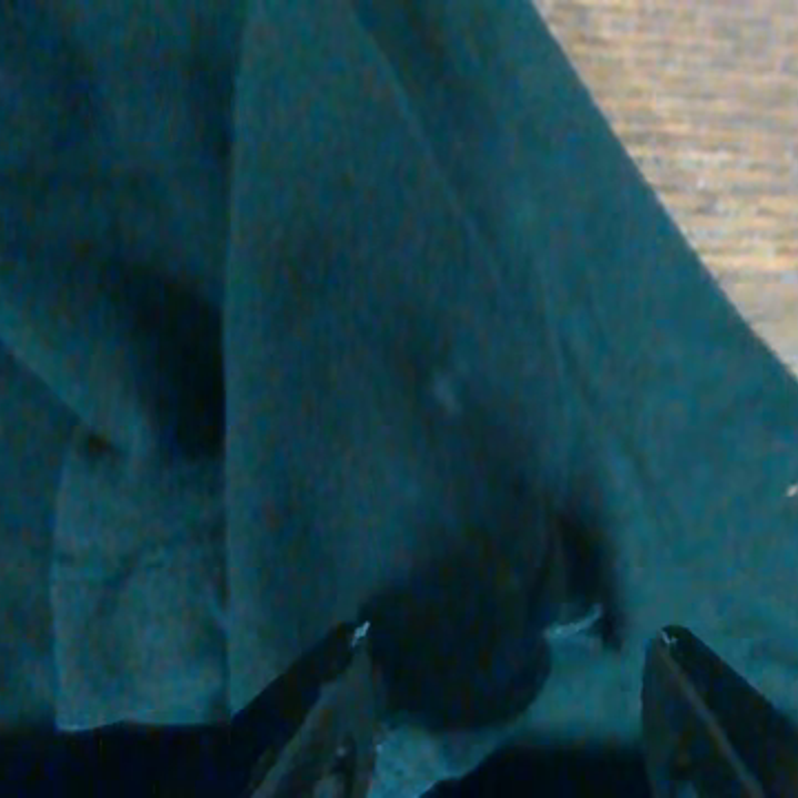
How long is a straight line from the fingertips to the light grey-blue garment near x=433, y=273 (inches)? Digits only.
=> 2.2
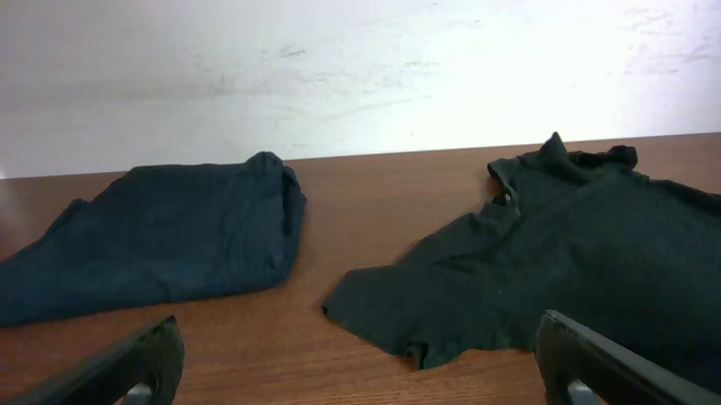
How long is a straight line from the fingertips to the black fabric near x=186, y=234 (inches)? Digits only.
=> 12.9
